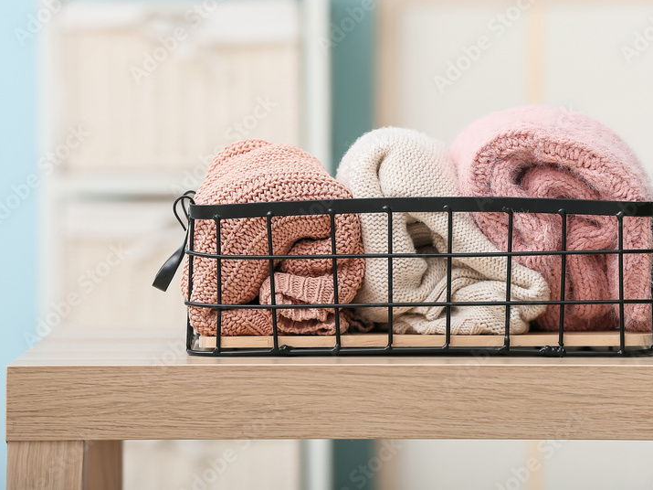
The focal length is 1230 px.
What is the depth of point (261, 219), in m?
0.84
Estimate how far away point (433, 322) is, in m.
0.86
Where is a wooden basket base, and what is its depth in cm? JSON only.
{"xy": [439, 342], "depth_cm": 84.8}
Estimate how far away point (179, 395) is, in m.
0.81
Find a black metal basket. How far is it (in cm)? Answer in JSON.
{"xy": [447, 338], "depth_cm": 83.9}
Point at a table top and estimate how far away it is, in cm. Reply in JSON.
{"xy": [421, 389], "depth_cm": 80.8}
